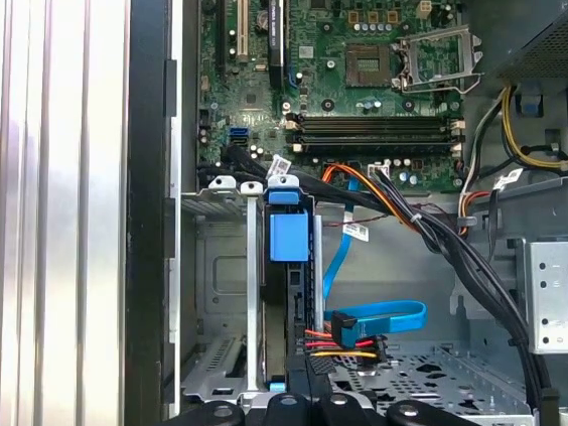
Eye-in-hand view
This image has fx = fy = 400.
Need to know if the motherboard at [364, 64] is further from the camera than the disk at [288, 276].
yes

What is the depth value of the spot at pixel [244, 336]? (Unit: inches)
14.3

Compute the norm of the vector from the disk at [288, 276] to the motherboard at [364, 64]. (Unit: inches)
9.6

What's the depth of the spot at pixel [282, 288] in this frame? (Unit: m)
0.228

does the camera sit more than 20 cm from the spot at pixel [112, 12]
yes

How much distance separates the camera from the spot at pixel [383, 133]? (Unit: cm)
36.6

